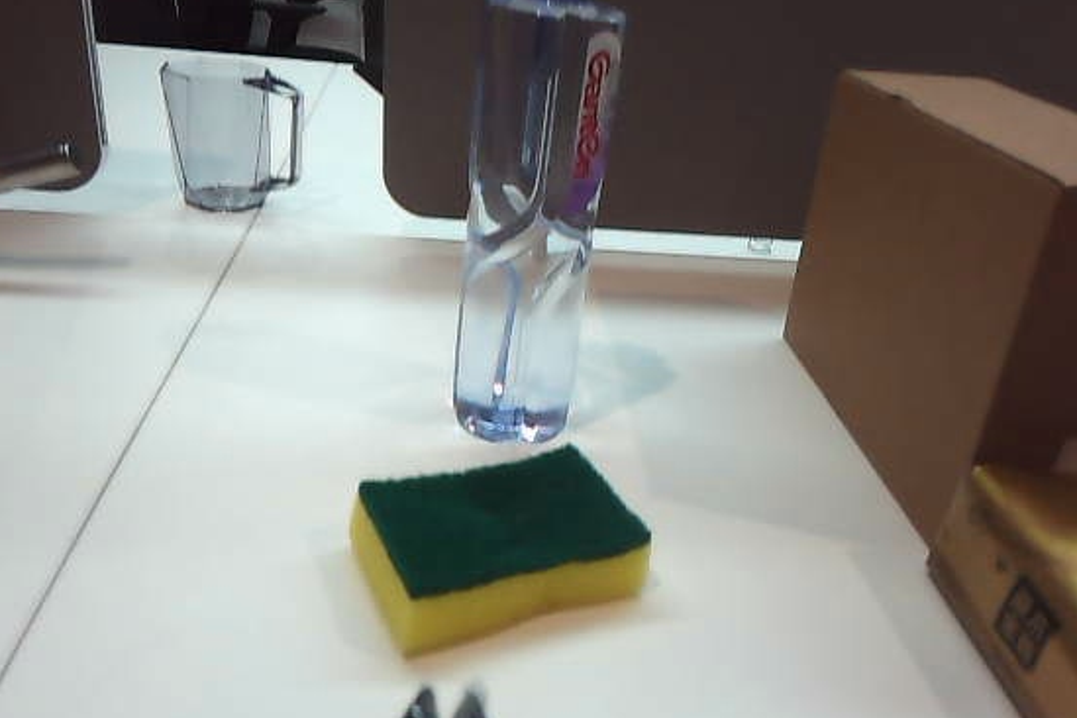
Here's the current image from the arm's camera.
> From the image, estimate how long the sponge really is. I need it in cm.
Around 10.8 cm, longest side.
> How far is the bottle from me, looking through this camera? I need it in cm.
37.4 cm, roughly.
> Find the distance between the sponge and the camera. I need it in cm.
I'd say 33.9 cm.
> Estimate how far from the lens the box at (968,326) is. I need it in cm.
Depth: 38.4 cm.
